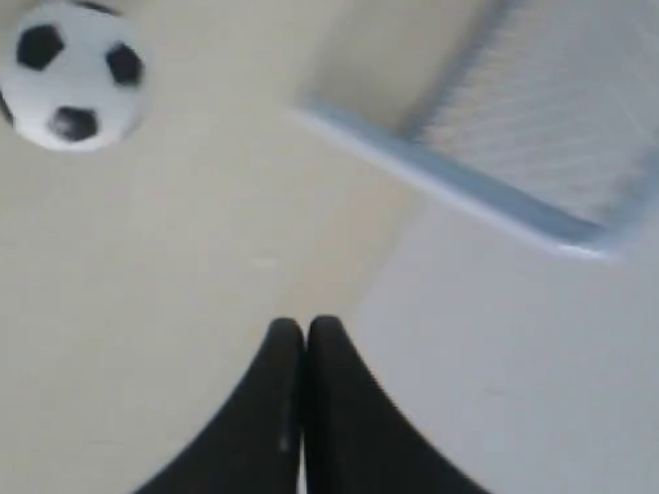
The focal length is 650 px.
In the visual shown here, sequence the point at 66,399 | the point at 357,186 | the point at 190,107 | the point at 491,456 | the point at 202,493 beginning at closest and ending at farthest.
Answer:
the point at 202,493 → the point at 190,107 → the point at 66,399 → the point at 357,186 → the point at 491,456

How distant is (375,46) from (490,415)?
175mm

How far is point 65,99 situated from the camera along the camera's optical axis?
0.160 meters

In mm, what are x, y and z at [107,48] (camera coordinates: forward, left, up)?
(161, 56, 50)

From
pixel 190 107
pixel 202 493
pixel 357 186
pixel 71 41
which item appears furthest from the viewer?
pixel 357 186

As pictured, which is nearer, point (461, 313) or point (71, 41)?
point (71, 41)

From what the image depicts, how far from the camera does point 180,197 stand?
20.9 centimetres

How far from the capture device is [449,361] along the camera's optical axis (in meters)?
0.322

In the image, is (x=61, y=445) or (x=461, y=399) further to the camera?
(x=461, y=399)

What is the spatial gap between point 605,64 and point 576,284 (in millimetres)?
96

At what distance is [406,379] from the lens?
0.334m

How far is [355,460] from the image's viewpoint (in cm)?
7.5

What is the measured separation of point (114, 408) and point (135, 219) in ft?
0.266

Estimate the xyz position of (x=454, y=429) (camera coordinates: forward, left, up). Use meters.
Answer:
(0.315, -0.058, -0.085)

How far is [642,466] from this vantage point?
26.9cm

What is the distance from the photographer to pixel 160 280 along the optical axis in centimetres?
22.4

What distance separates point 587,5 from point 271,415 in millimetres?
252

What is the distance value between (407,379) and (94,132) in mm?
215

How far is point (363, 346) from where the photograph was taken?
34.7 cm

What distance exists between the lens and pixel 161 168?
0.648 feet

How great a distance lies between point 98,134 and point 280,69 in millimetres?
65

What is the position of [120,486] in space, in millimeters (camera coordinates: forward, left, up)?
(270, 84, -95)
